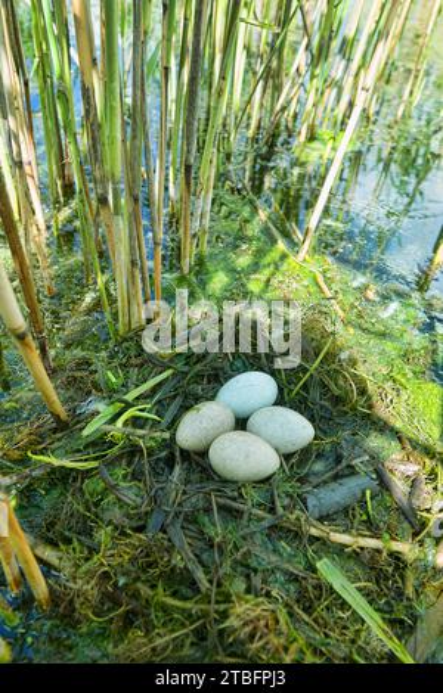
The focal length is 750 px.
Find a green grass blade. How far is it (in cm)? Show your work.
Location: (362, 608)
Edges: (319, 561), (411, 662)
Size in the image = √((411 - 319)² + (662 - 561)²) = 137 px
True size ≈ 9.2 cm
Depth = focal length · true size / size in the image = 750 · 9.2 / 137 = 50.4 cm
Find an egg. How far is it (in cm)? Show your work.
Location: (242, 457)
Edges: (210, 451), (279, 463)
Size in the image = √((279 - 210)² + (463 - 451)²) = 70 px
True size ≈ 5.1 cm
Depth = focal length · true size / size in the image = 750 · 5.1 / 70 = 54.6 cm
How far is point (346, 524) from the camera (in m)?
0.56
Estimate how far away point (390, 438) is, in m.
0.64
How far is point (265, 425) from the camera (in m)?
0.57
